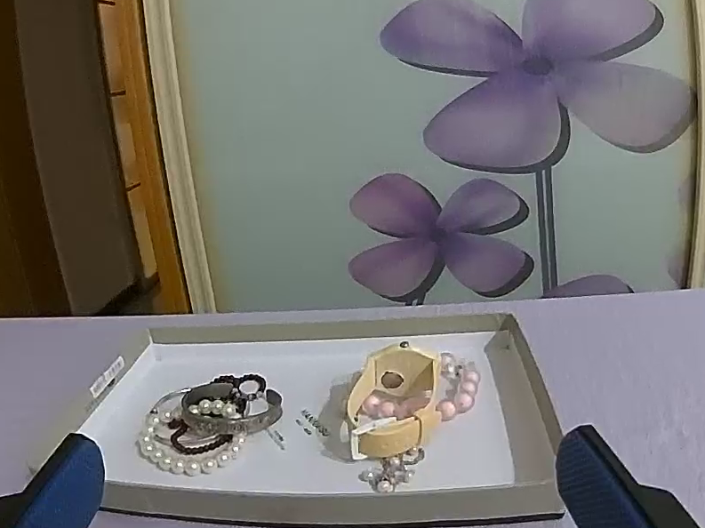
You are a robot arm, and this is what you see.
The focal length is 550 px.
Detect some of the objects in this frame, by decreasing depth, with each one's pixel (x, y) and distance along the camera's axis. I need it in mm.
- pink bead bracelet: [462, 380], 355 mm
- white pearl bracelet: [163, 423], 350 mm
- beige wristwatch: [402, 371], 342 mm
- white shallow tray: [494, 461], 284 mm

